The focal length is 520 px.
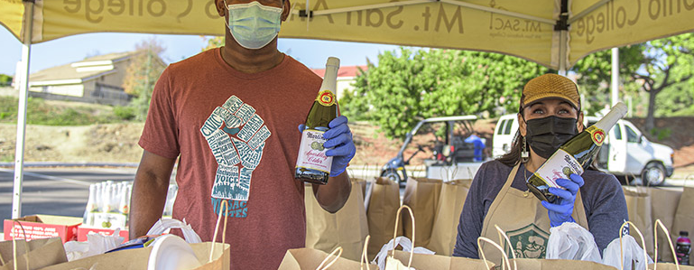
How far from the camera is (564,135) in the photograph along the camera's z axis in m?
2.13

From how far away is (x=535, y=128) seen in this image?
2.19m

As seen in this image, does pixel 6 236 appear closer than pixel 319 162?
No

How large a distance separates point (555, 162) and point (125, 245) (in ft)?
4.64

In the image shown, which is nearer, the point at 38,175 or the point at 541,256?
the point at 541,256

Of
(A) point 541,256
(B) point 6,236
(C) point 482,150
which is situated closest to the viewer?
(A) point 541,256

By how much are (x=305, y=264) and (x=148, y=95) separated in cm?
3494

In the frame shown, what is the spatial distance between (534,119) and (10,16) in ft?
12.9

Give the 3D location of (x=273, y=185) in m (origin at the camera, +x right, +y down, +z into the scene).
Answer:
(-0.25, 0.18, 1.83)

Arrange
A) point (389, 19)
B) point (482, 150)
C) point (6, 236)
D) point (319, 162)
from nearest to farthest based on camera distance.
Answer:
point (319, 162)
point (6, 236)
point (389, 19)
point (482, 150)

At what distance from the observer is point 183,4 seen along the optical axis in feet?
14.2

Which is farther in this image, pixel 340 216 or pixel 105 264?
pixel 340 216

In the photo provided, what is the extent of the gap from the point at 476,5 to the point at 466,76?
1620 centimetres

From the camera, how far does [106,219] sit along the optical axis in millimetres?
4206

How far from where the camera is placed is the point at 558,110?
2172mm

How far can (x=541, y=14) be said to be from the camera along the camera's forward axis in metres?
4.73

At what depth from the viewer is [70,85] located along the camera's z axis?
42.4m

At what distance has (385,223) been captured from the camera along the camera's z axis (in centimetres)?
460

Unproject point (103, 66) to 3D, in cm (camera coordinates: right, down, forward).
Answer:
(-2045, -579, 4426)

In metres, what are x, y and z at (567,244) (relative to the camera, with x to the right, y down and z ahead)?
(0.69, 0.34, 1.60)

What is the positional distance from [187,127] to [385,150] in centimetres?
2418

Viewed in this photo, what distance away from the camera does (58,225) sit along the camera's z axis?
3668mm

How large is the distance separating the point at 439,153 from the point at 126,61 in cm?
3964
